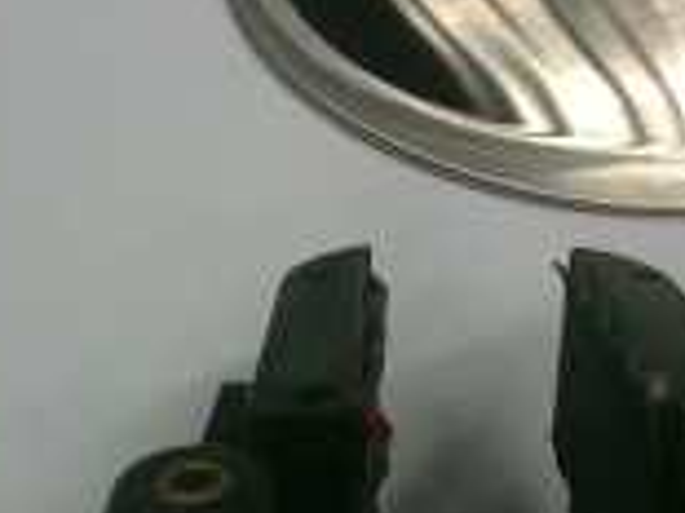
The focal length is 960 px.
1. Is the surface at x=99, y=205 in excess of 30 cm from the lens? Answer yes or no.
no
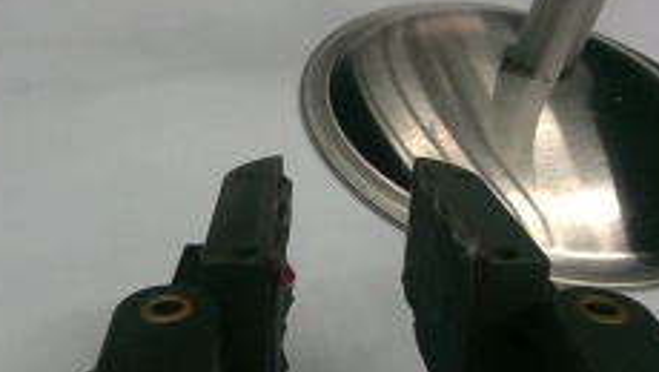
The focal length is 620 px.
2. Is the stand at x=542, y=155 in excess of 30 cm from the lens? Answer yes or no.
no
